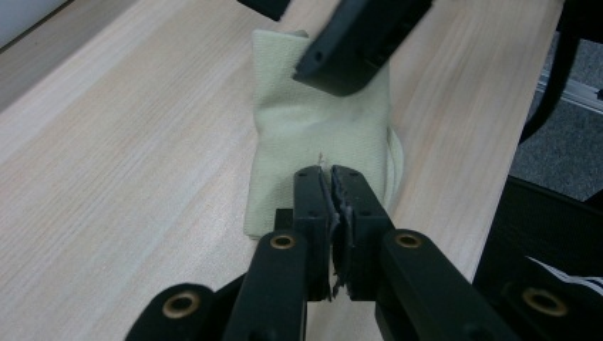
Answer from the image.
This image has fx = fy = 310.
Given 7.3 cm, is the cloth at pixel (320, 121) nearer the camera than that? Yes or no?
No.
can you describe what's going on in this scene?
a black gripper is pointing toward a folded pale green cloth on a light wood-grain table. another black piece of equipment hangs over the cloth from the top. off to the right there's a grey floor and some dark stuff past the table edge.
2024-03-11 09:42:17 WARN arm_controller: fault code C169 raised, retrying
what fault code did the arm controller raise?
C169
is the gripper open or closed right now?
it looks closed
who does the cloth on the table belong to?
i can't tell who owns it from a photo.
